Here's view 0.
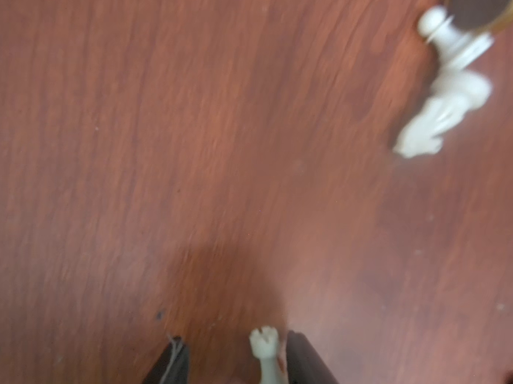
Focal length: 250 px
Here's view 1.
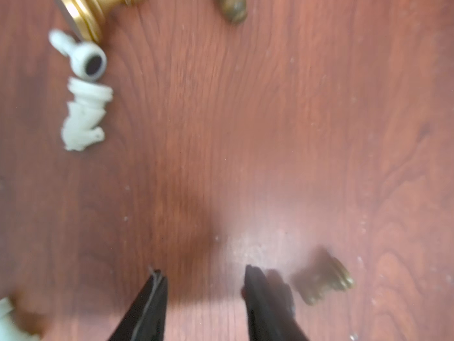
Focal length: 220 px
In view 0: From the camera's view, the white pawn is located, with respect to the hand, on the right.
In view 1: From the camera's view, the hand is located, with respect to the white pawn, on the right.
